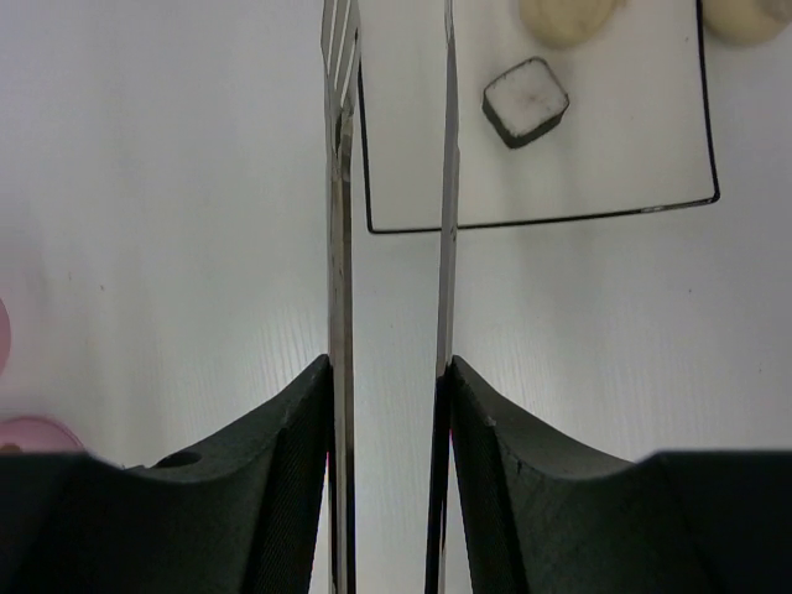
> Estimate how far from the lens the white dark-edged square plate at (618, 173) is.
~12.1 inches.
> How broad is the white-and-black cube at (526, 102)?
~1.8 inches.
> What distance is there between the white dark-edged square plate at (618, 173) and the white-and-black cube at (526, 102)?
~3.0 inches.
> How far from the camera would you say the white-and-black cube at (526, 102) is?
~11.5 inches.
